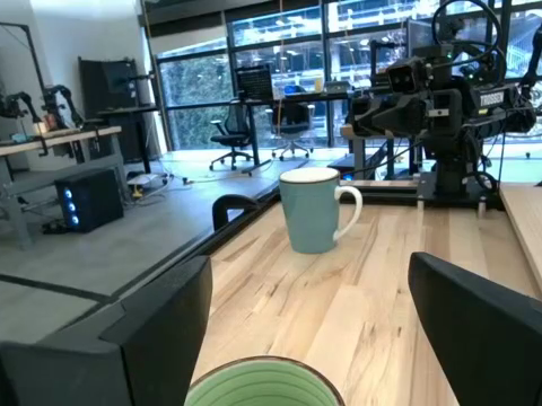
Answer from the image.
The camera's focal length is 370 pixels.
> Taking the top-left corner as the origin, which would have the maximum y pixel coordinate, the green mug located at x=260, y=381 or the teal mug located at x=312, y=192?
the green mug
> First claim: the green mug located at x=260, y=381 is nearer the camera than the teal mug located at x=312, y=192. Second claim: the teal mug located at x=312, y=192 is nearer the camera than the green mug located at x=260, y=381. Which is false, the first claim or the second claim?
the second claim
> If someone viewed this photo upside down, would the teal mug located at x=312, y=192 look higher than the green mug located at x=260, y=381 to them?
no
